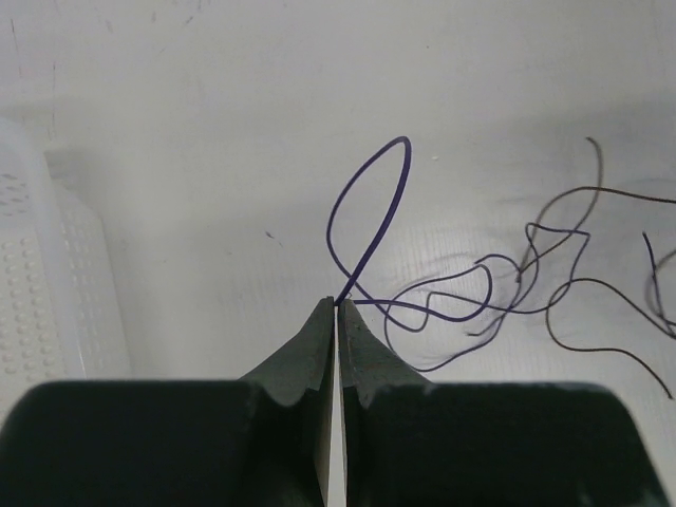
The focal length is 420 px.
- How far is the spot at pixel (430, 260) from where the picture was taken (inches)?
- 11.8 inches from the camera.
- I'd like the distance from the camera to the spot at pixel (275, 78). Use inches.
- Roughly 12.3 inches from the viewpoint.
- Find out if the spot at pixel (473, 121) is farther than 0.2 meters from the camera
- yes
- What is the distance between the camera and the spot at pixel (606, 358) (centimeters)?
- Estimated at 28.8 centimeters.
